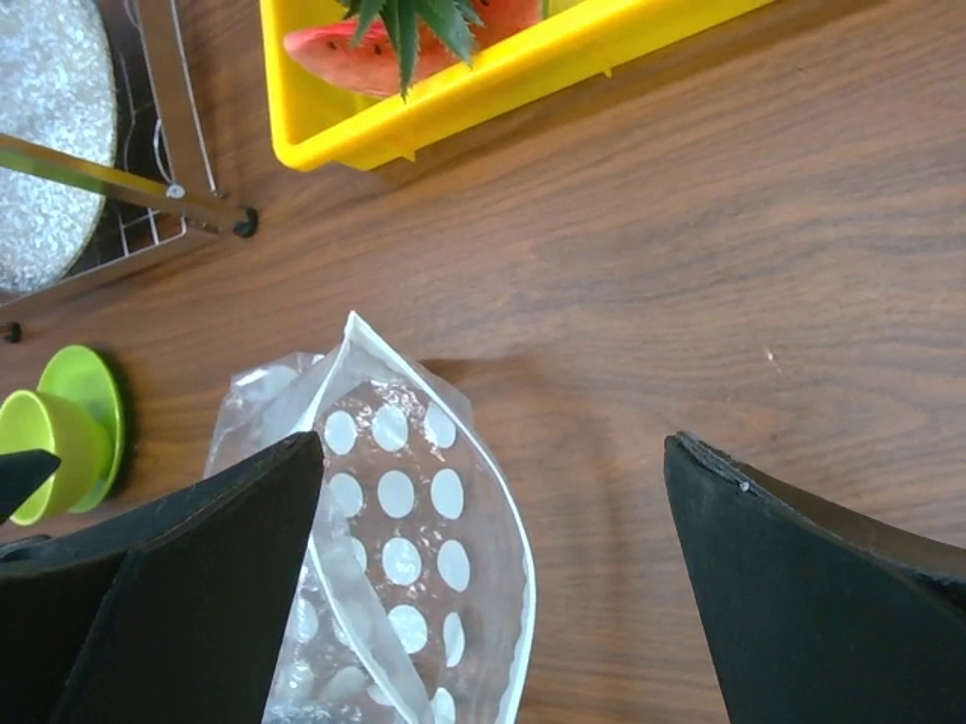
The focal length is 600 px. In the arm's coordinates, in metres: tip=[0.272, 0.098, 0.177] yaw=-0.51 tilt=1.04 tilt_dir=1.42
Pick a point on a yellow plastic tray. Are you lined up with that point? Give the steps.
Yellow plastic tray: pixel (299, 98)
Spot straight below the gripper: (664, 428)
Error right in the picture: about -0.194 m
Error up in the picture: about 0.191 m
Picture right, in the arm's axes = (cos(yaw), sin(yaw)) = (cos(-0.51), sin(-0.51)) = (0.873, -0.488)
Picture up, in the arm's axes = (-sin(yaw), cos(yaw)) = (0.488, 0.873)
Move = error right * picture right + error up * picture up = -0.194 * (0.873, -0.488) + 0.191 * (0.488, 0.873) = (-0.076, 0.261) m
New position = tip + move = (0.272, 0.098) + (-0.076, 0.261) = (0.196, 0.359) m
Distance to move = sqrt((-0.076)^2 + 0.261^2) = 0.272 m
Lined up (within 0.02 m)? 0.272 >= 0.02, so no
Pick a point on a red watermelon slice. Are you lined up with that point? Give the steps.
Red watermelon slice: pixel (364, 68)
Spot straight below the gripper: (664, 428)
Error right in the picture: about -0.145 m
Error up in the picture: about 0.196 m
Picture right, in the arm's axes = (cos(yaw), sin(yaw)) = (cos(-0.51), sin(-0.51)) = (0.873, -0.488)
Picture up, in the arm's axes = (-sin(yaw), cos(yaw)) = (0.488, 0.873)
Move = error right * picture right + error up * picture up = -0.145 * (0.873, -0.488) + 0.196 * (0.488, 0.873) = (-0.031, 0.242) m
New position = tip + move = (0.272, 0.098) + (-0.031, 0.242) = (0.241, 0.340) m
Distance to move = sqrt((-0.031)^2 + 0.242^2) = 0.244 m
Lined up (within 0.02 m)? 0.244 >= 0.02, so no
